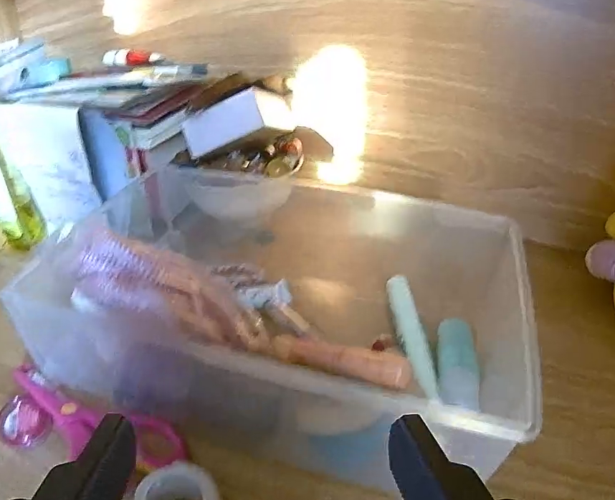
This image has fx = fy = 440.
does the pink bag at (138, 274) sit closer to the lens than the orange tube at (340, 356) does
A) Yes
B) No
A) Yes
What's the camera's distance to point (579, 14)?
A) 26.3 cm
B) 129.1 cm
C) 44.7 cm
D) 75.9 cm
A) 26.3 cm
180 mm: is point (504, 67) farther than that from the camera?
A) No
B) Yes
B) Yes
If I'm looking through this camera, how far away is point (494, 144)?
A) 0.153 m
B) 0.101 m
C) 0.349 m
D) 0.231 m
C) 0.349 m
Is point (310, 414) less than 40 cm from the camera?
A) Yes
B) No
A) Yes
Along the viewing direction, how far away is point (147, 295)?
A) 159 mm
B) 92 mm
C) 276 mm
A) 159 mm
